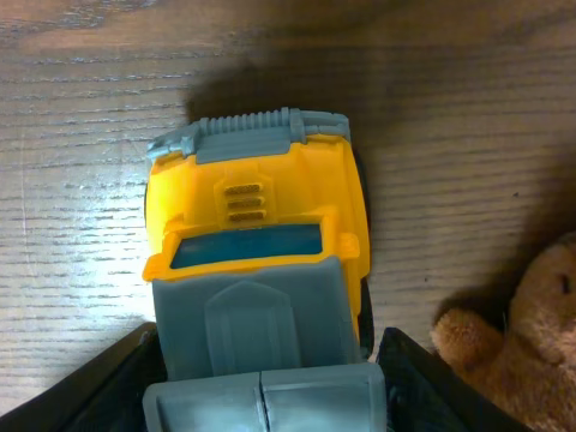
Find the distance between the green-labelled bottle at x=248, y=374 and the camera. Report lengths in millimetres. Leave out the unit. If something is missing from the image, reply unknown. unknown
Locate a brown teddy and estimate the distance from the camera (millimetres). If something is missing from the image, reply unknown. x=559, y=336, 114 mm
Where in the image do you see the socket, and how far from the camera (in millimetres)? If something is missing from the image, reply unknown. unknown
